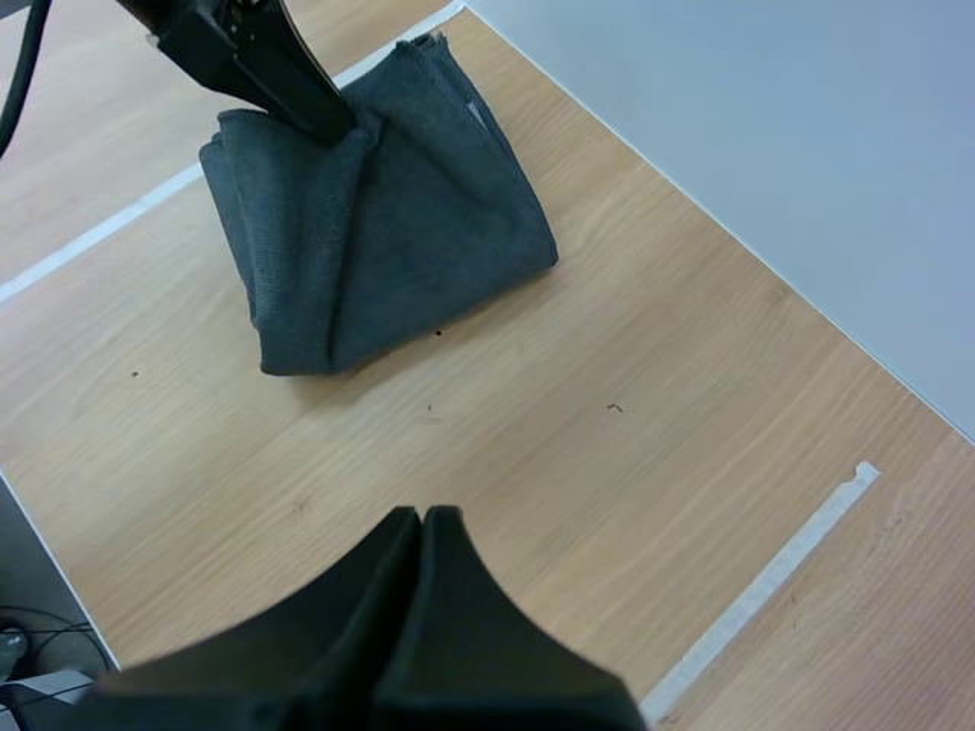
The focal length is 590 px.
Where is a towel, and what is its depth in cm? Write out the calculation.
Position in the image: (383, 229)
Edges: (235, 261), (512, 150)
Apparent size = √((512 − 235)² + (261 − 150)²) = 298 px
True size ≈ 18.9 cm
Distance from the camera = focal length × true size ÷ apparent size = 590 × 18.9 ÷ 298 = 37.4 cm
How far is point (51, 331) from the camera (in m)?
0.369
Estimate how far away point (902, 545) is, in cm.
33.7
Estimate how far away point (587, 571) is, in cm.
32.9
